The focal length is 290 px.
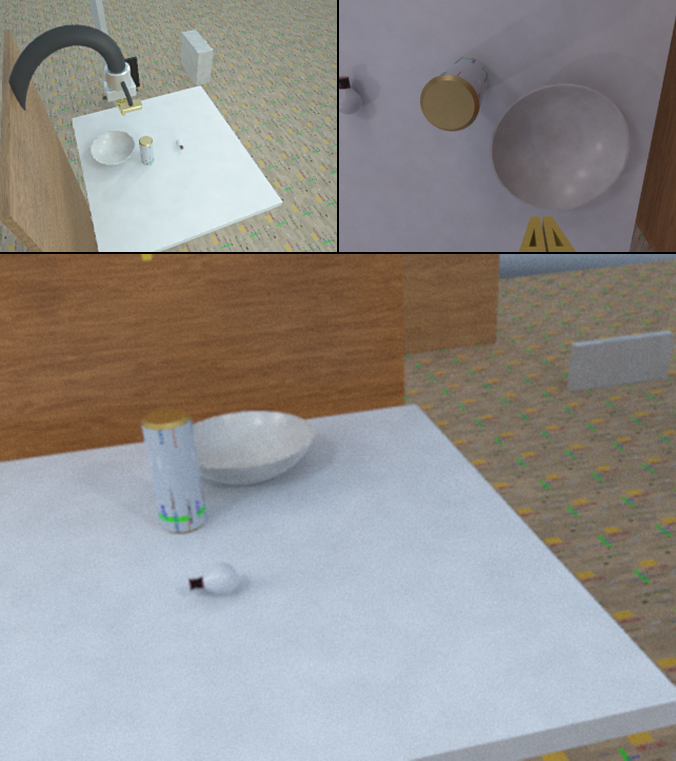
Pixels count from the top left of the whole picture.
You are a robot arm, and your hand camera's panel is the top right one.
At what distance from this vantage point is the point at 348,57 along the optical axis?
0.377 meters

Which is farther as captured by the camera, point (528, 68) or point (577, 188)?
point (577, 188)

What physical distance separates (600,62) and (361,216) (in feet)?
1.405

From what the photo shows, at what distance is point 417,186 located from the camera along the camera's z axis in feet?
1.454

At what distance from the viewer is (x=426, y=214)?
0.461 meters

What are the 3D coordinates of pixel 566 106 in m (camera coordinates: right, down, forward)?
(0.080, -0.027, 0.391)

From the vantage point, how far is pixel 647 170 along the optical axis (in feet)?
2.027

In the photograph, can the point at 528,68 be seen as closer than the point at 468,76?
No

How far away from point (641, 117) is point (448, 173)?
291mm

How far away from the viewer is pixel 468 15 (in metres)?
0.358

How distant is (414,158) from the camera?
42.6 cm

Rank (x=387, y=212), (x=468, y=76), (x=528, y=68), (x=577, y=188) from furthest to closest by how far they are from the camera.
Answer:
(x=387, y=212)
(x=577, y=188)
(x=528, y=68)
(x=468, y=76)

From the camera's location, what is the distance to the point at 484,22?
1.185ft

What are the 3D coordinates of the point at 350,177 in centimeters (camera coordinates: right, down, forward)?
(-23.2, 7.7, 43.7)

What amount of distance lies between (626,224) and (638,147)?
14.0 centimetres

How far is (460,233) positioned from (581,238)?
20.1 centimetres

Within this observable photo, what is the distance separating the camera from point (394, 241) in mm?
479
